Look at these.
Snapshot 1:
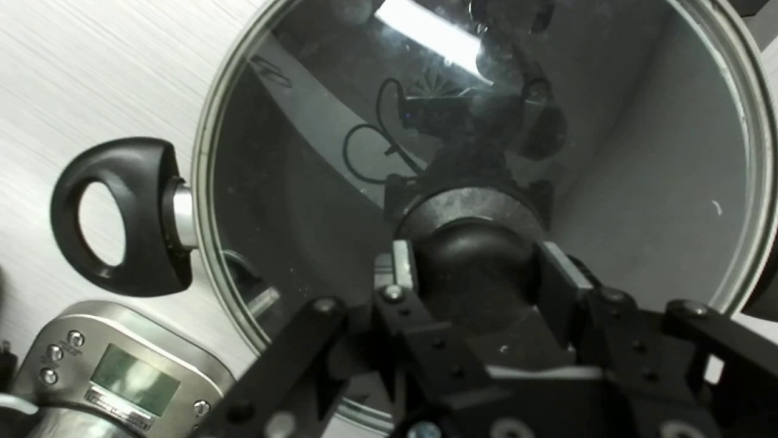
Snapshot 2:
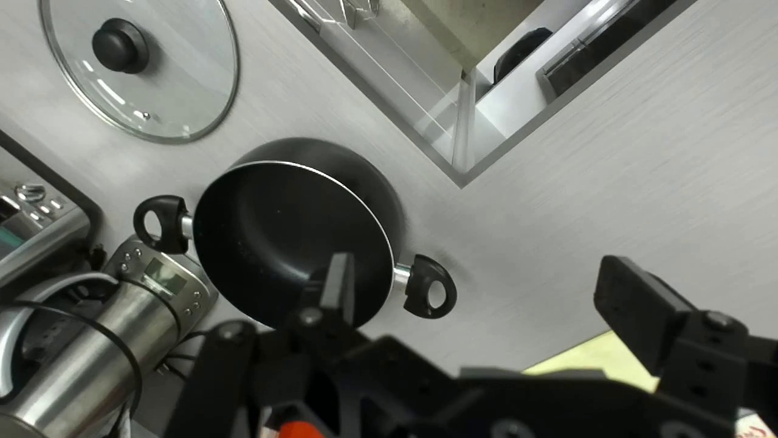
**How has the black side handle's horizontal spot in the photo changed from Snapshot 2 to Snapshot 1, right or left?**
left

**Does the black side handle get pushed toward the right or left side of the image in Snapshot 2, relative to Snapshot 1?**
right

